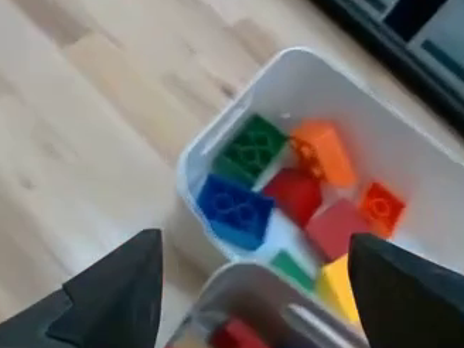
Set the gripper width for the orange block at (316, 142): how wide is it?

I'd put it at 30mm.

